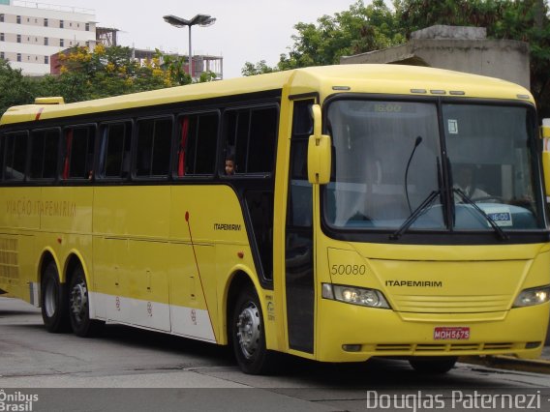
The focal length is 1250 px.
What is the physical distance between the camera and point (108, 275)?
57.3 ft

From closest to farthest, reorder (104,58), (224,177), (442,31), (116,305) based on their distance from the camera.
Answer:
1. (224,177)
2. (116,305)
3. (442,31)
4. (104,58)

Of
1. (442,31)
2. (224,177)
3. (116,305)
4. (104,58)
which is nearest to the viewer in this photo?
(224,177)

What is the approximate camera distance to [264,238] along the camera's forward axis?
13.1 meters

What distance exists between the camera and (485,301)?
11.9 metres

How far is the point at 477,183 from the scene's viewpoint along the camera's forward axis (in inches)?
481

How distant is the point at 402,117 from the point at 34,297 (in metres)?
9.54

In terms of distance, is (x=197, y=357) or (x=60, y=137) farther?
(x=60, y=137)

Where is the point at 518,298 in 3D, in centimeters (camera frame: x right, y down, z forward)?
(236, 90, 1210)

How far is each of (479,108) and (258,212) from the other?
8.48ft

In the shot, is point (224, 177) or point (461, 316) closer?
point (461, 316)

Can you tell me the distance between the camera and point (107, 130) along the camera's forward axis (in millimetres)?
17802

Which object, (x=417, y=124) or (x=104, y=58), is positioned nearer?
(x=417, y=124)

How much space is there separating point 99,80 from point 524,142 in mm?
32599

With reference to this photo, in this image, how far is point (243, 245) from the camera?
13.5m

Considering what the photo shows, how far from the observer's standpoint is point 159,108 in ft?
52.9

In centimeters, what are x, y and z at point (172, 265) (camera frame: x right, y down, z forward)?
(-126, 74, 1546)

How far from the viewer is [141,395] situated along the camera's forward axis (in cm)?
1167

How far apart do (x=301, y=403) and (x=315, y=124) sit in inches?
104

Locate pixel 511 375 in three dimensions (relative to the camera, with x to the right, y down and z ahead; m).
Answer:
(2.72, 1.95, 14.34)

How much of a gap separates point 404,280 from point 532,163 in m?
2.01

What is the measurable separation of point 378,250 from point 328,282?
570 mm

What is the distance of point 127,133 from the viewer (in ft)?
56.1
